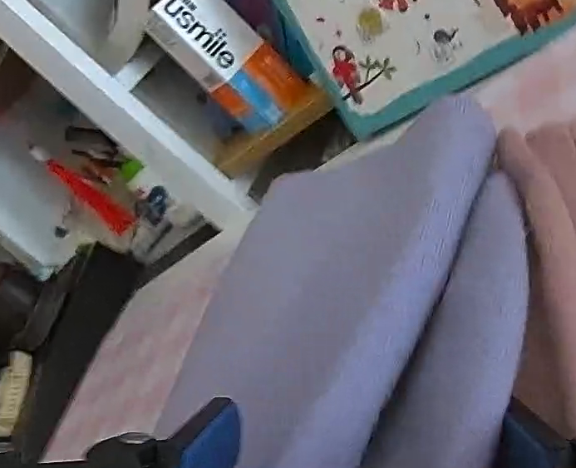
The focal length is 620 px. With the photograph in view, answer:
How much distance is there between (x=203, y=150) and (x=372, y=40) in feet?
0.75

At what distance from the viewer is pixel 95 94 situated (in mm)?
527

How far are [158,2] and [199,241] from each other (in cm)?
30.4

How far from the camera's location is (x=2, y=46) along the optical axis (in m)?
0.61

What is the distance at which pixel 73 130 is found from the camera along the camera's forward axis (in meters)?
0.82

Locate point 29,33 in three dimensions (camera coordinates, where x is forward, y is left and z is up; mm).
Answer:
(498, 232, 177)

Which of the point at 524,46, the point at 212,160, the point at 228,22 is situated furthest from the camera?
the point at 212,160

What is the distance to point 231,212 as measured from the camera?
579 mm

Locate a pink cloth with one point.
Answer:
(572, 207)

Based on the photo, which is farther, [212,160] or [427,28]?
[212,160]

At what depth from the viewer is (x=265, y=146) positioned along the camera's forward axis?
541mm

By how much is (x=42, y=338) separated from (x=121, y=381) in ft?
0.61

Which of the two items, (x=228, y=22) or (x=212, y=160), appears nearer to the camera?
(x=228, y=22)

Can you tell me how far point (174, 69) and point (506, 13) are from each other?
1.143 feet

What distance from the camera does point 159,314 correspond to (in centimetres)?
57.9

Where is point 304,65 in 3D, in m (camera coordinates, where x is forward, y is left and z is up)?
(0.539, -0.013, 0.150)

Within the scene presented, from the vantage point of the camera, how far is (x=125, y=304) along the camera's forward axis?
72.1 centimetres

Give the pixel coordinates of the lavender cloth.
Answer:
(381,307)

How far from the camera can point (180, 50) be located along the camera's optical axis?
0.50m
